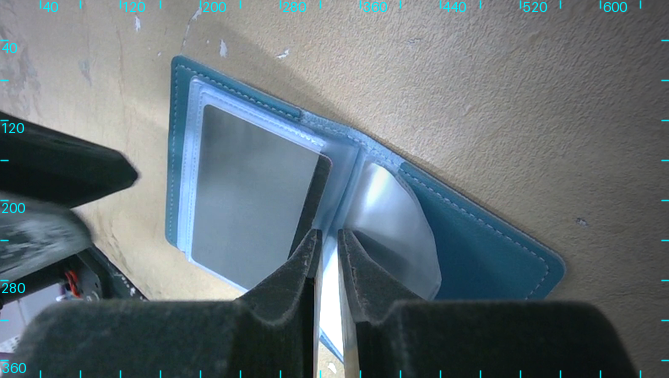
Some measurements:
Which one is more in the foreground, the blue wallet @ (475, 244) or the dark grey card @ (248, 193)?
The blue wallet is in front.
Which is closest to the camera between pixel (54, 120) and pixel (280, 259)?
That would be pixel (280, 259).
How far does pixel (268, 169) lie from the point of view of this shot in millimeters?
Estimated at 148 millimetres.
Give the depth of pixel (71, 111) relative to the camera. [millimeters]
The camera is 290 millimetres from pixel (71, 111).
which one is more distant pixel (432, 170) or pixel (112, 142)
Pixel (112, 142) is more distant.
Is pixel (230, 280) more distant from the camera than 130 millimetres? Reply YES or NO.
YES
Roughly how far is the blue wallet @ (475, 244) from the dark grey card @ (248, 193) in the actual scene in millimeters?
Approximately 93 millimetres.
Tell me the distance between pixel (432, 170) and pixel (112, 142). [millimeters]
It's about 238 millimetres.
